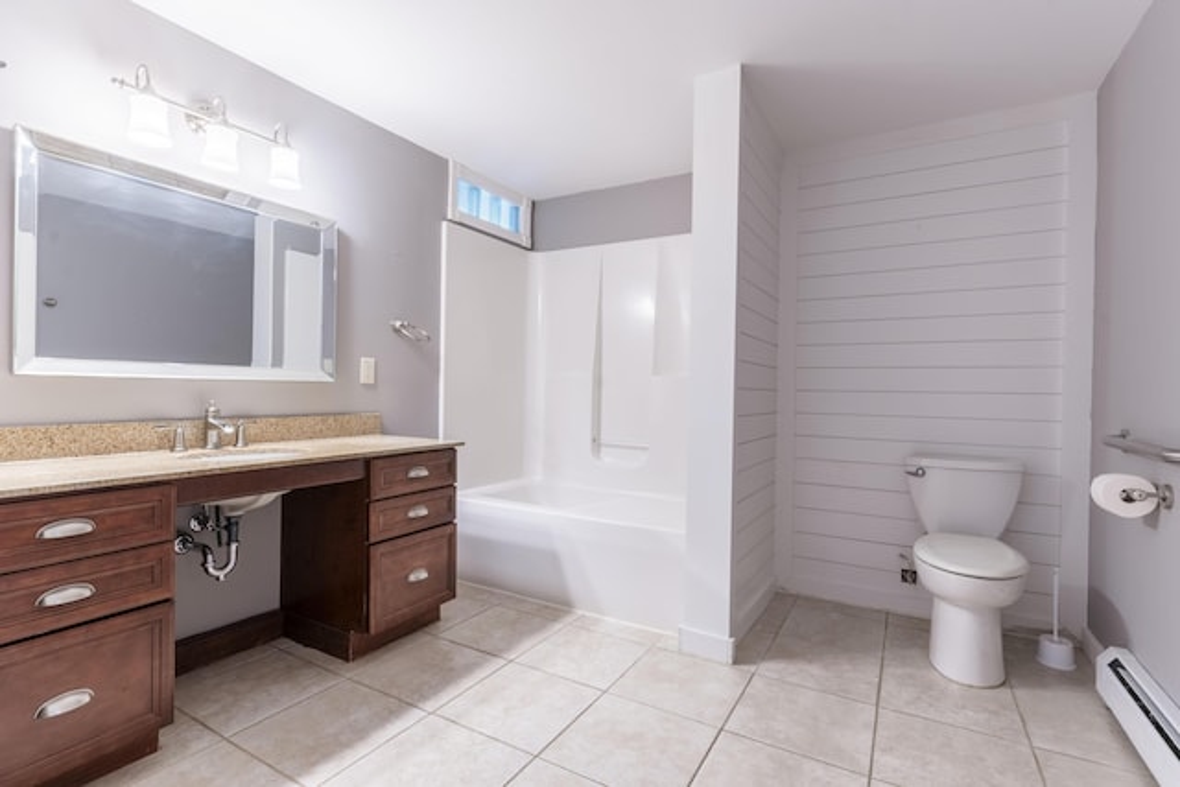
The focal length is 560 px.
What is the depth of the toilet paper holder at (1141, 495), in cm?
163.0
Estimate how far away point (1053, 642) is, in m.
2.098
